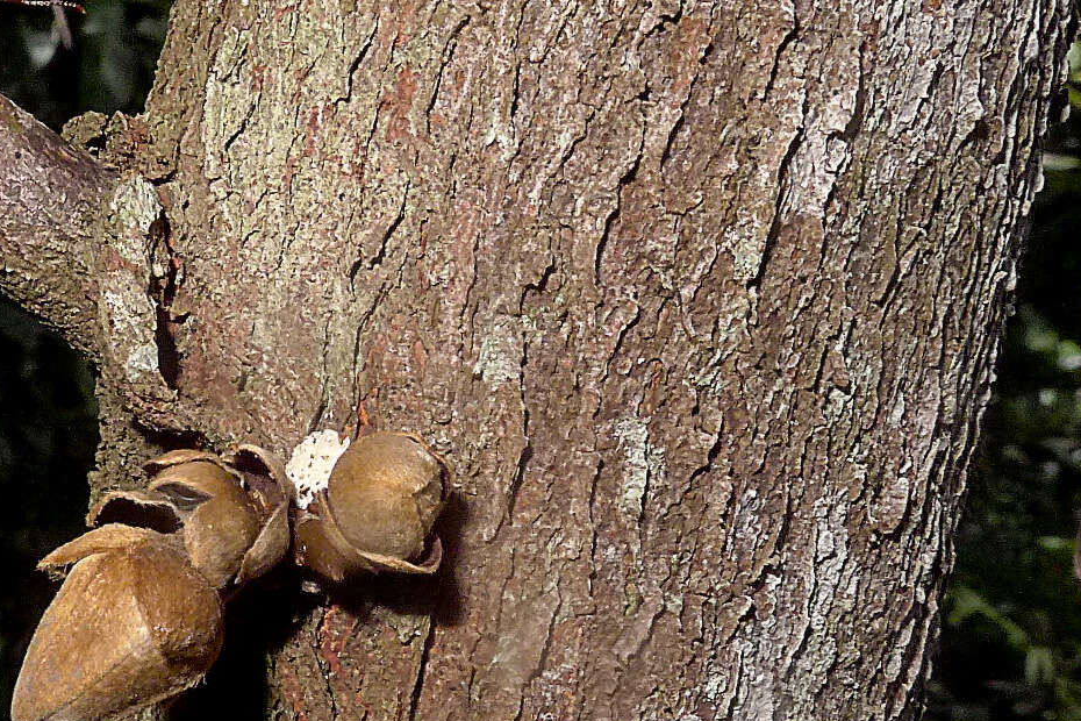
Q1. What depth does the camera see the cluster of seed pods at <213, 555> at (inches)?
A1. Its depth is about 9.0 in.

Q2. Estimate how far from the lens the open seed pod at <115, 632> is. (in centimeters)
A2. Roughly 22.6 cm from the viewpoint.

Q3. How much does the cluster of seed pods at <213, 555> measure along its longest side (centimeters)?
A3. It's about 6.0 cm long.

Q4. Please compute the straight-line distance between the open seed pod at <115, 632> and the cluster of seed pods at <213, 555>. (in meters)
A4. Around 0.016 m, point to point.

